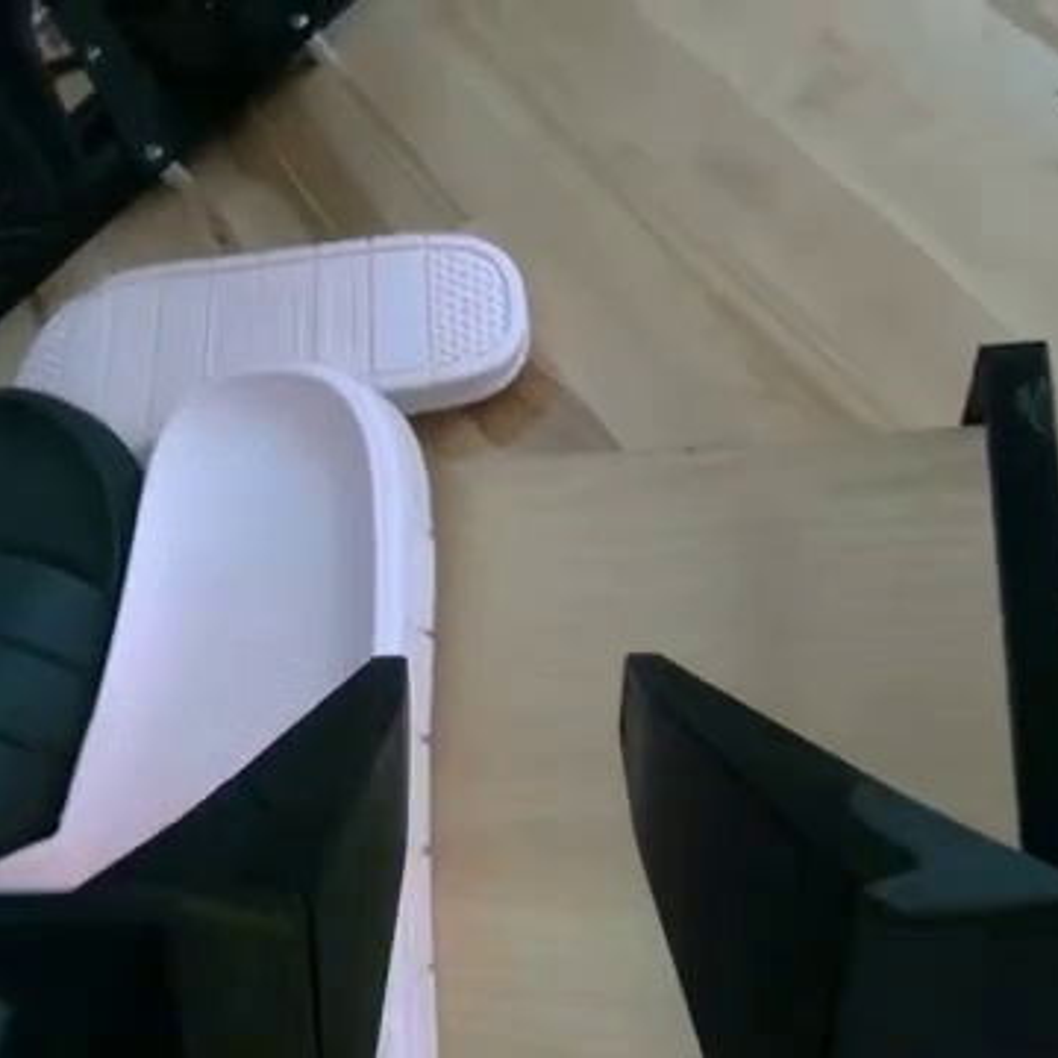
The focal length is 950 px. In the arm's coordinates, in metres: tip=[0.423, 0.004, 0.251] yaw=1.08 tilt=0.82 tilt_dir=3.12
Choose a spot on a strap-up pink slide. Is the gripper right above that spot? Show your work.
Strap-up pink slide: pixel (271, 589)
Going straight down, the gripper lands at: (789, 819)
Offset right in the image ≈ -0.092 m
Offset up in the image ≈ 0.045 m
Image right, in the arm's axes = (cos(yaw), sin(yaw)) = (cos(1.08), sin(1.08)) = (0.471, 0.882)
Image up, in the arm's axes = (-sin(yaw), cos(yaw)) = (-0.882, 0.471)
Move = offset right × image right + offset up × image up = -0.092 × (0.471, 0.882) + 0.045 × (-0.882, 0.471) = (-0.083, -0.060) m
Target = tip + move = (0.423, 0.004) + (-0.083, -0.060) = (0.340, -0.056) m
Distance to move = √((-0.083)² + (-0.060)²) = 0.102 m
Lined up (within 0.02 m)? 0.102 ≥ 0.02, so no
